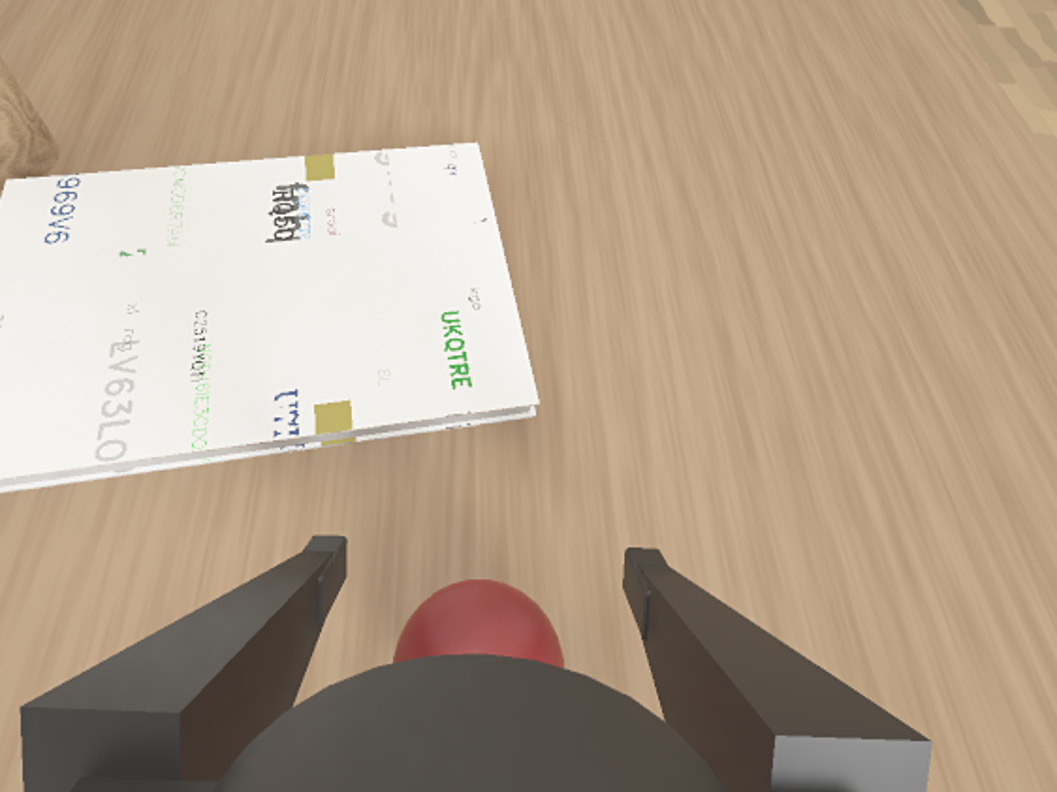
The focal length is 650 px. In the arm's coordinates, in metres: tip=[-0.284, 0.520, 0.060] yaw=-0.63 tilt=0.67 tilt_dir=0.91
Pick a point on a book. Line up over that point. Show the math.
Book: pixel (228, 318)
Spot straight below the gripper: (482, 582)
Error right in the image ≈ -0.086 m
Error up in the image ≈ 0.075 m
Image right, in the arm's axes = (cos(yaw), sin(yaw)) = (cos(-0.63), sin(-0.63)) = (0.808, -0.589)
Image up, in the arm's axes = (-sin(yaw), cos(yaw)) = (0.589, 0.808)
Move = error right · image right + error up · image up = -0.086 · (0.808, -0.589) + 0.075 · (0.589, 0.808) = (-0.025, 0.111) m
New position = tip + move = (-0.284, 0.520) + (-0.025, 0.111) = (-0.309, 0.631) m
Length of the move = √((-0.025)² + 0.111²) = 0.114 m
Already lined up (within 0.02 m)? 0.114 ≥ 0.02, so no
